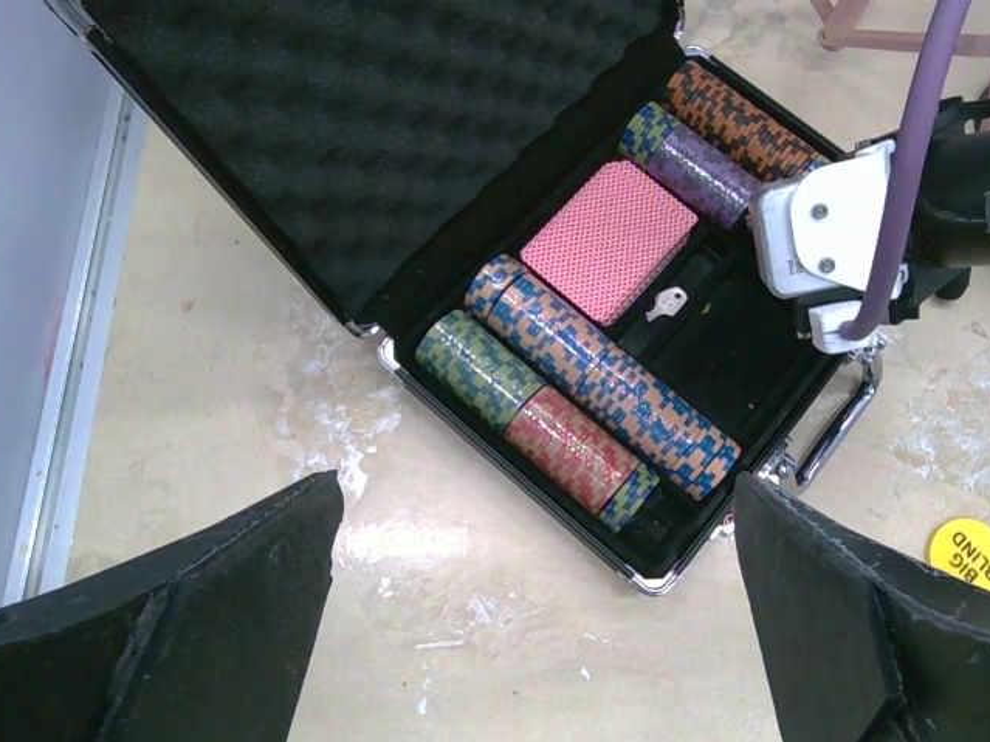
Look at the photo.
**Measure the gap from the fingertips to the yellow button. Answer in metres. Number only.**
0.355

